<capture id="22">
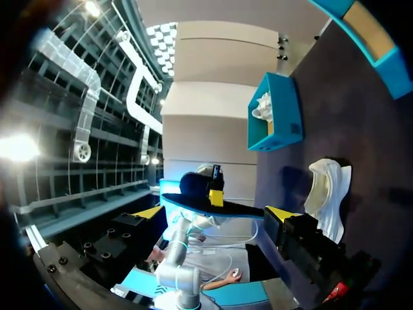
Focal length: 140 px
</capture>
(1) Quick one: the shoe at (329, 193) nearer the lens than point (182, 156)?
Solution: Yes
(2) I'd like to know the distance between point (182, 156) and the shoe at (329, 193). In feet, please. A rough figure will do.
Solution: About 7 ft
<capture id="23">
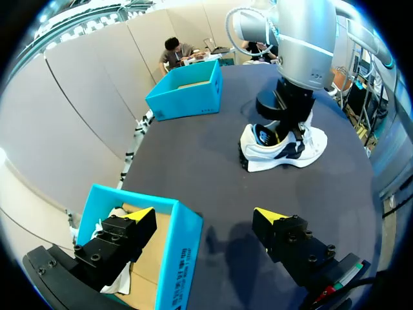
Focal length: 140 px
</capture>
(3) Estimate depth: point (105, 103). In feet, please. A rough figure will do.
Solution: About 4 ft
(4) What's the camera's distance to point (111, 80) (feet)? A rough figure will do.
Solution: About 4 ft
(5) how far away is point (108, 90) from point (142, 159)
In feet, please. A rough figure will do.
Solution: About 5 ft
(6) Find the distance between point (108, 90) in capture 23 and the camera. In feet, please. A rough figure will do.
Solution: About 4 ft
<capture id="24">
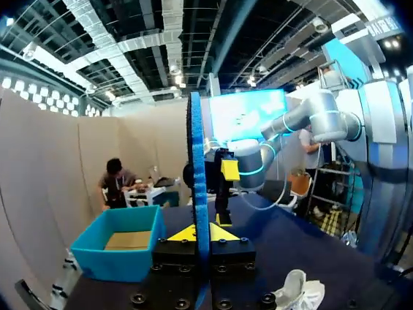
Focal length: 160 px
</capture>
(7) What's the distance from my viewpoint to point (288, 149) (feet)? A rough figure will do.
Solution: About 7 ft
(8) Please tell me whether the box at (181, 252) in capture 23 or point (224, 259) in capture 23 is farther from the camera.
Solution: Point (224, 259) in capture 23
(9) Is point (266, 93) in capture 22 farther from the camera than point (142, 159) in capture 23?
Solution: Yes
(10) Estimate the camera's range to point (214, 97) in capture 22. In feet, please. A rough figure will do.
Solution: About 6 ft
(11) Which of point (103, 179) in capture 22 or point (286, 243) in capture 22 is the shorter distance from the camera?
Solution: Point (286, 243) in capture 22
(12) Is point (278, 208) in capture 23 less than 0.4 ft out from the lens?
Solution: No
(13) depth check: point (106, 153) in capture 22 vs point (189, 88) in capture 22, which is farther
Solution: Point (106, 153) in capture 22
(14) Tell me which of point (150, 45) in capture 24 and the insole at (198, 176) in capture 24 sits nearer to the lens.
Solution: The insole at (198, 176) in capture 24
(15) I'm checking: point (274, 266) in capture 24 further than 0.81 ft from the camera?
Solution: Yes
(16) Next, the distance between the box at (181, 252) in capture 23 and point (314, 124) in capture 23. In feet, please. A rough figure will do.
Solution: About 2 ft
